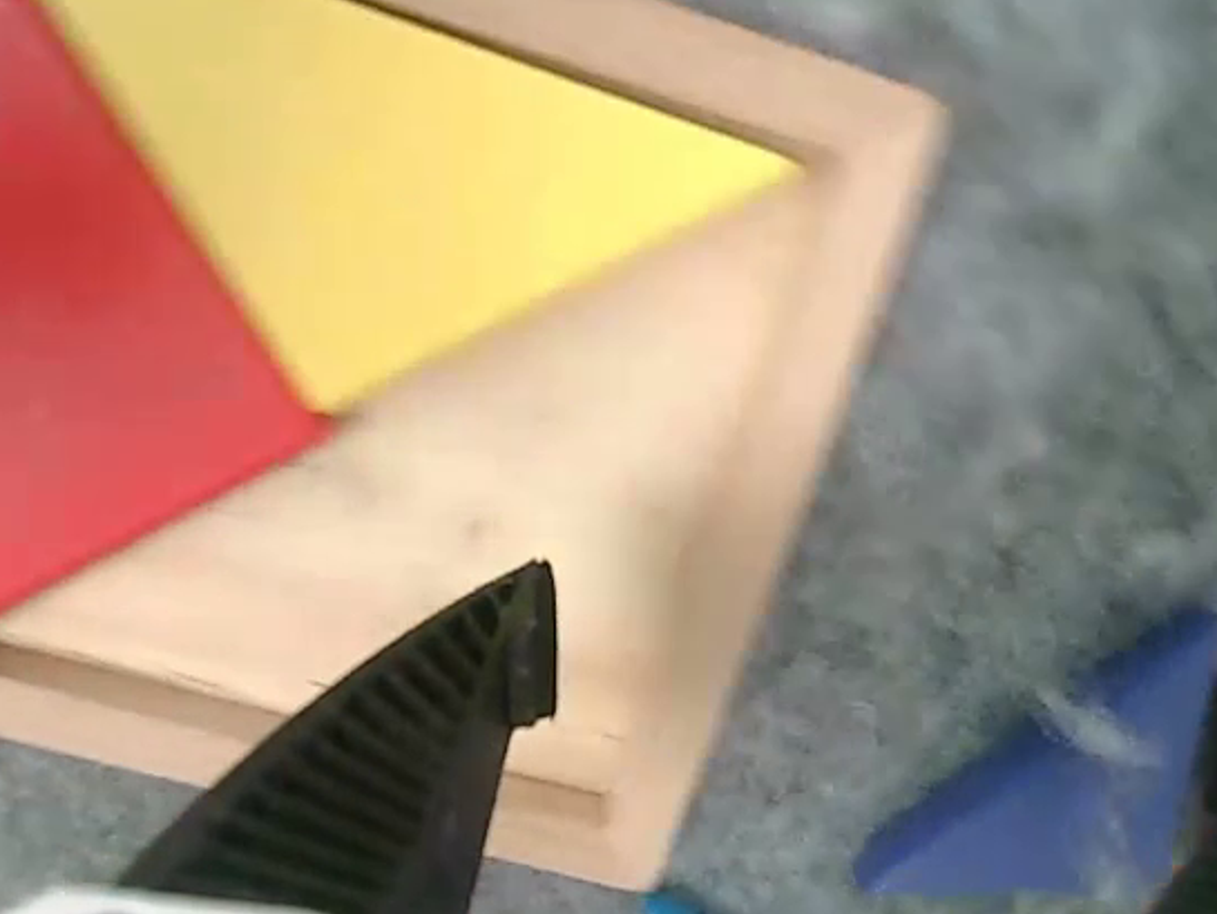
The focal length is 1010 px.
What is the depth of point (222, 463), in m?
0.137
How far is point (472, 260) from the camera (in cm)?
13.0
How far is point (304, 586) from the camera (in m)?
0.152
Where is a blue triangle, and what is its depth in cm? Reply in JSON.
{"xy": [1035, 814], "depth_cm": 16.0}
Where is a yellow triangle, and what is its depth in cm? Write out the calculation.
Pixel: (394, 184)
Opposite edges: (277, 358), (397, 19)
Size in pixels = √((397 - 277)² + (358 - 19)²) = 360 px
Real size ≈ 4.5 cm
Depth = focal length × real size / size in pixels = 1010 × 4.5 / 360 = 12.6 cm
